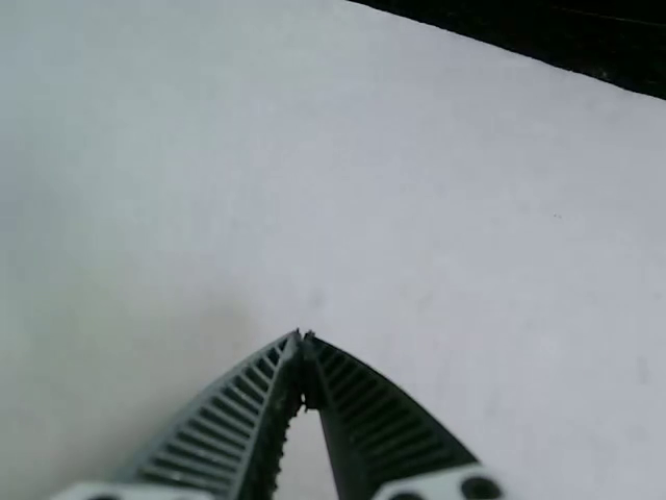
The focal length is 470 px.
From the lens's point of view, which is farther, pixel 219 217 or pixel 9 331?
pixel 219 217

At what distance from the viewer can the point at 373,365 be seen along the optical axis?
0.156 metres

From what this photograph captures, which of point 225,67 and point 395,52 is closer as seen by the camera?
point 225,67

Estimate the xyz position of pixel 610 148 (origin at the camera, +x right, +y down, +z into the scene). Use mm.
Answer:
(127, -46, 216)

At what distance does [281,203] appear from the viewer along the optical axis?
6.85 inches

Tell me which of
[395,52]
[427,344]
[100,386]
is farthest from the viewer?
[395,52]

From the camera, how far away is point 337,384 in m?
0.108

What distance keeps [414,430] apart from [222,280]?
0.086 m

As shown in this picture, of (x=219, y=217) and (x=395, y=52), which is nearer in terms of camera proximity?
(x=219, y=217)

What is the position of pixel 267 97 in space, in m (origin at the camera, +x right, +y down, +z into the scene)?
(-0.027, -0.063, 0.193)

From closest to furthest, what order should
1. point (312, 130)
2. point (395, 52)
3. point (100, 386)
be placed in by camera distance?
point (100, 386) < point (312, 130) < point (395, 52)

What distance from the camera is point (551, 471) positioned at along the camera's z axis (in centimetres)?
15.2

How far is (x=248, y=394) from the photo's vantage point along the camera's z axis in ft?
0.341

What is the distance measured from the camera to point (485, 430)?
15.4cm

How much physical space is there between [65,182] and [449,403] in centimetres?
14.8

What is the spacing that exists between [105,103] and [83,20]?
0.045 metres

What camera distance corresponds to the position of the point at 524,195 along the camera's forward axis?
19.7 centimetres

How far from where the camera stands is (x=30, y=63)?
0.178 meters

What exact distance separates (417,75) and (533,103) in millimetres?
56

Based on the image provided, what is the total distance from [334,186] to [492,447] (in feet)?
0.348

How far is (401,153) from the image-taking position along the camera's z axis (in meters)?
0.195

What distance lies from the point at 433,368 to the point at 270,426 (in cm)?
7.9

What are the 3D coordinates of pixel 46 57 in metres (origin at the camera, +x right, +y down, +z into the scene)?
(-0.110, -0.073, 0.180)
